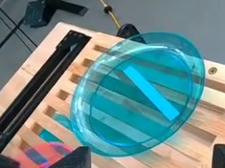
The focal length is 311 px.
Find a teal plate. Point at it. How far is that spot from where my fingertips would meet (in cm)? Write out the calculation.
Where the fingertips would meet: pixel (153, 158), depth ≈ 10.9 cm
Teal plate: pixel (137, 105), depth ≈ 33.2 cm
Ahead = object depth − fingertip depth = 33.2 − 10.9 = 22.3 cm
Right of the fingertips ≈ 0.4 cm
Down from the fingertips ≈ -1.9 cm
Straight-line distance = √(ahead² + right² + down²) = √(22.3² + 0.4² + (-1.9)²) = 22.4 cm
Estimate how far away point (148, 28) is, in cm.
203.2
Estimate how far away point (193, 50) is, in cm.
32.3
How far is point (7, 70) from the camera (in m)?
2.595
